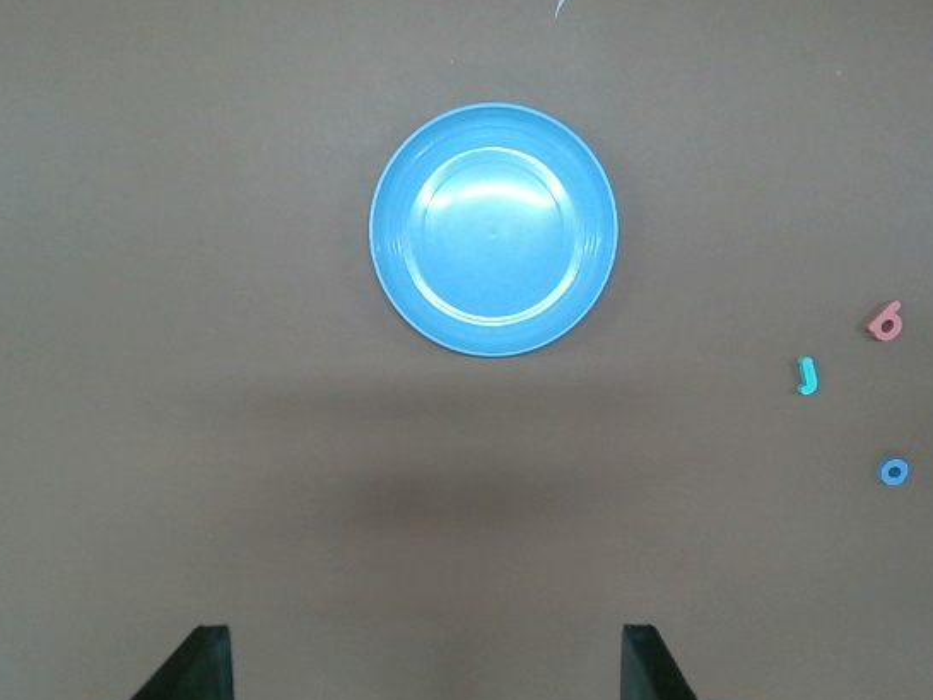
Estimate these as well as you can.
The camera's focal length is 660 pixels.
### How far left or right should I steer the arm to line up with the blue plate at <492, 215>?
right: 2.8 cm

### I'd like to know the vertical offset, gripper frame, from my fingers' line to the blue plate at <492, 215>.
up: 17.1 cm

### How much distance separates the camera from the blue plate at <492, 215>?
54.2 cm

